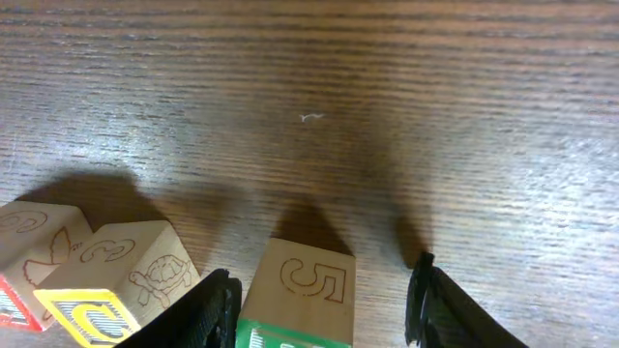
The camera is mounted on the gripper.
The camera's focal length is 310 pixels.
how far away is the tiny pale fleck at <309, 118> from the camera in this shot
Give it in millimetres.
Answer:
That's 82 millimetres.
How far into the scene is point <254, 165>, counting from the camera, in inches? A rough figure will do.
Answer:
Estimated at 4 inches.
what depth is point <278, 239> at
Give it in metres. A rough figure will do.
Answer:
It's 0.11 metres away.
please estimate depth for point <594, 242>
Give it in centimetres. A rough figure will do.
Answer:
The depth is 9 centimetres.
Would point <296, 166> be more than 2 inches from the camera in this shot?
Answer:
Yes.
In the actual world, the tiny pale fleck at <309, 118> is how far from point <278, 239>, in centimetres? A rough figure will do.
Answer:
Roughly 4 centimetres in a straight line.
